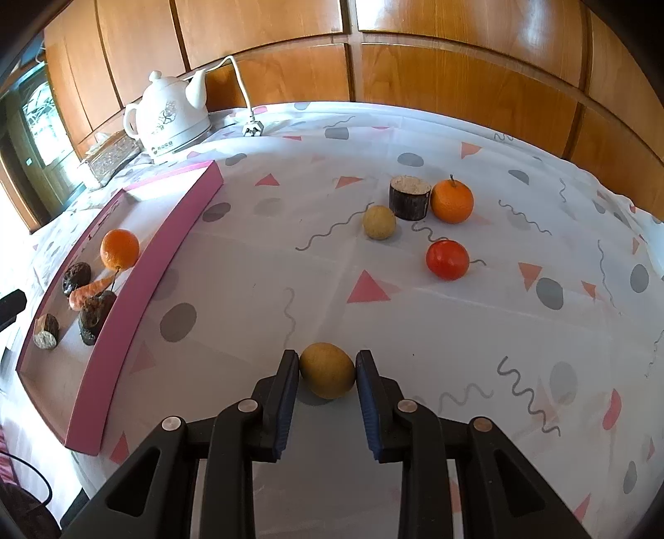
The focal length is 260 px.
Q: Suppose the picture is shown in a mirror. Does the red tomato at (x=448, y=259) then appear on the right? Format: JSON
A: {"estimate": "no"}
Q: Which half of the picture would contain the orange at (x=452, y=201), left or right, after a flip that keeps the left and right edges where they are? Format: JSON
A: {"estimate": "right"}
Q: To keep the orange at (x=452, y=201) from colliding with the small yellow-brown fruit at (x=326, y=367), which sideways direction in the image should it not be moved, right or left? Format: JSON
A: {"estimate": "left"}
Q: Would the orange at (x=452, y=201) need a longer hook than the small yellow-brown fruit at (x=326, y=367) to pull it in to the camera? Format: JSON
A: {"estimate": "yes"}
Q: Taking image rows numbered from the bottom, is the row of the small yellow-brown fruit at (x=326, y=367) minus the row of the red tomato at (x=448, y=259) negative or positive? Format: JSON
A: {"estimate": "negative"}
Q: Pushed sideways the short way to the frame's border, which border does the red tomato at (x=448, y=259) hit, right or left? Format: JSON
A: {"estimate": "right"}
